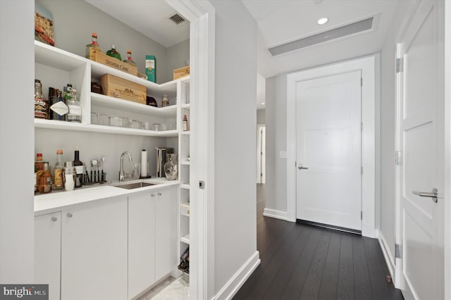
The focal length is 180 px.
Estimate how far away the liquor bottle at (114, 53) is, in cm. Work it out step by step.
Opposite edges: (109, 49), (121, 60)
Real size ≈ 16.1 cm
Size in the image = sqrt((121 - 109)^2 + (60 - 49)^2) = 16 px
Distance = focal length * real size / size in the image = 180 * 16.1 / 16 = 181.1 cm
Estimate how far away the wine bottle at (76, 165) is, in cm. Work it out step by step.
Opposite edges: (76, 148), (80, 187)
Real size ≈ 33.5 cm
Size in the image = sqrt((80 - 76)^2 + (187 - 148)^2) = 39 px
Distance = focal length * real size / size in the image = 180 * 33.5 / 39 = 154.6 cm
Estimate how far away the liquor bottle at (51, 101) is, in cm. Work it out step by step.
Opposite edges: (53, 87), (50, 119)
Real size ≈ 25.6 cm
Size in the image = sqrt((53 - 50)^2 + (119 - 87)^2) = 32 px
Distance = focal length * real size / size in the image = 180 * 25.6 / 32 = 144.0 cm
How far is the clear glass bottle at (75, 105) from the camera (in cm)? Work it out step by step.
Opposite edges: (74, 89), (74, 121)
Real size ≈ 25.9 cm
Size in the image = 121 - 89 = 32 px
Distance = focal length * real size / size in the image = 180 * 25.9 / 32 = 145.7 cm
